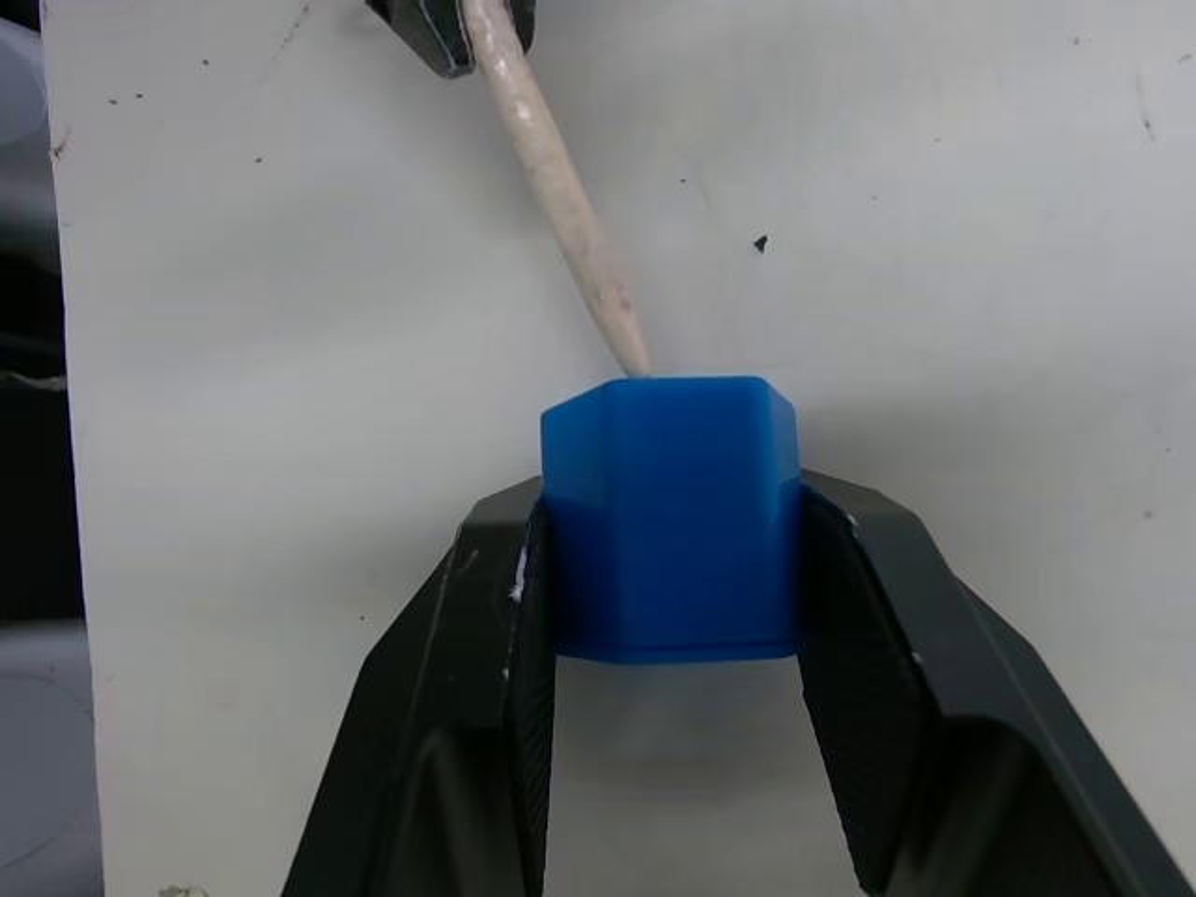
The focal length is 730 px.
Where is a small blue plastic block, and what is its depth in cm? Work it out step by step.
Location: (669, 475)
Opposite edges: (670, 380), (670, 660)
Span in pixels = 660 − 380 = 280 px
True span ≈ 2.9 cm
Distance = focal length × true span / span in pixels = 730 × 2.9 / 280 = 7.6 cm
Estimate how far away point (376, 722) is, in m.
0.061
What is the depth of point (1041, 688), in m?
0.060
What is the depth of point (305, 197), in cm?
11.1
